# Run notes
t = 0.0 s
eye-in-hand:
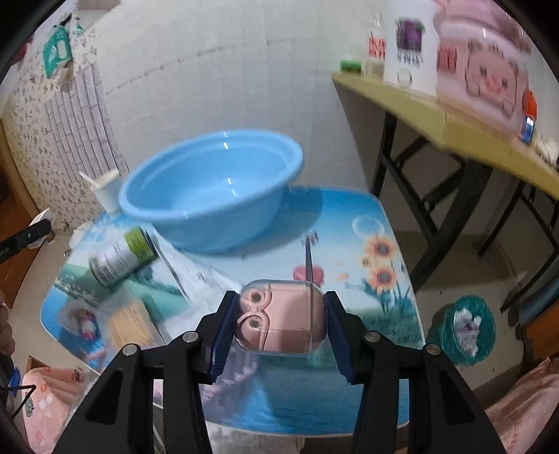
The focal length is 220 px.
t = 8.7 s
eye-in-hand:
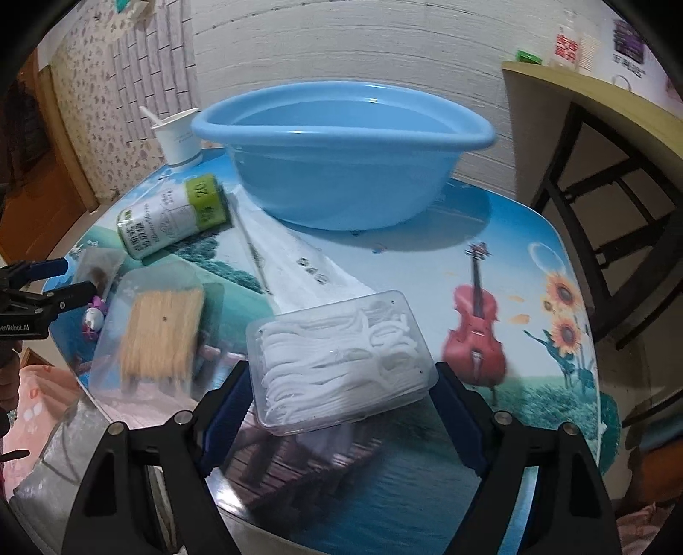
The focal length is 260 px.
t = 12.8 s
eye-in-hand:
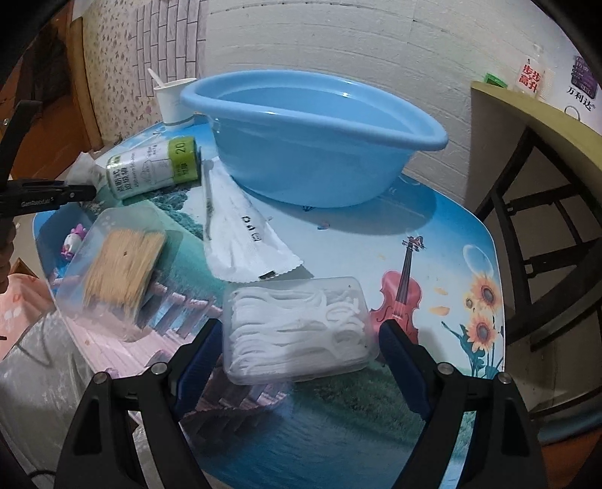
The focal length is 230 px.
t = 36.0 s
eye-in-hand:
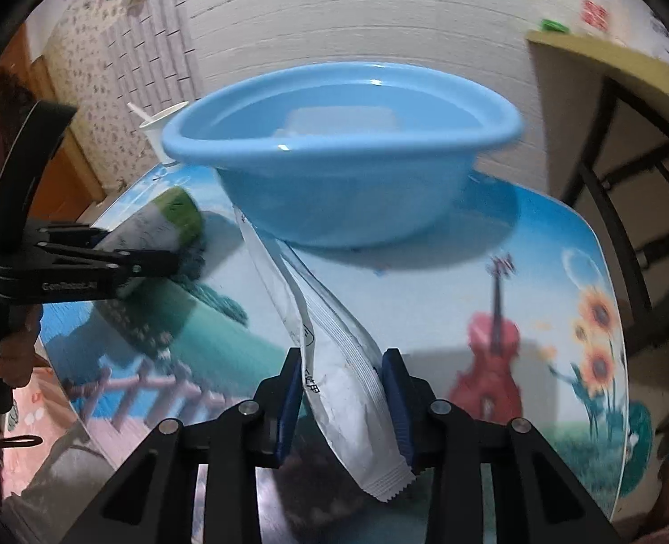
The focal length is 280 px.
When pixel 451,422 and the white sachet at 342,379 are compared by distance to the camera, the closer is pixel 451,422.
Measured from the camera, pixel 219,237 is 22.5 cm away.
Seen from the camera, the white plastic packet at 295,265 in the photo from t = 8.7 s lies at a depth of 15.6 cm.
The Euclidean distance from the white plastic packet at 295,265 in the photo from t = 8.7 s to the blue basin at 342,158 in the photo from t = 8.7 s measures 6.8 cm.
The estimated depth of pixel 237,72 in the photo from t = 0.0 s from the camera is 50.7 cm.
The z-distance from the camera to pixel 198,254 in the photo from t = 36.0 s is 21.4 cm.
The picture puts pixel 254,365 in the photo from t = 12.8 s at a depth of 9.5 cm.
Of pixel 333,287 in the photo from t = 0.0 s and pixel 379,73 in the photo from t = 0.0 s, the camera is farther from pixel 379,73 in the photo from t = 0.0 s.
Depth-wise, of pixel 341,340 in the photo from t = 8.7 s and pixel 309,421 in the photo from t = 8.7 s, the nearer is pixel 309,421 in the photo from t = 8.7 s.
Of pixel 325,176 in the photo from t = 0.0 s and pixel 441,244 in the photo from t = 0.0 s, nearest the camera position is pixel 441,244 in the photo from t = 0.0 s.
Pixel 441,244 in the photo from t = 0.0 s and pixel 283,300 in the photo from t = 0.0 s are 33.7 cm apart.
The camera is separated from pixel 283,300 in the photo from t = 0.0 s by 10.1 cm.
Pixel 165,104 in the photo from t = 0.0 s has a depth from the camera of 57.4 cm.
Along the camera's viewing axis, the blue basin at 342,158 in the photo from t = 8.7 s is 12.5 cm out.
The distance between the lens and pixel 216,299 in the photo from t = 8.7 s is 16.0 cm.
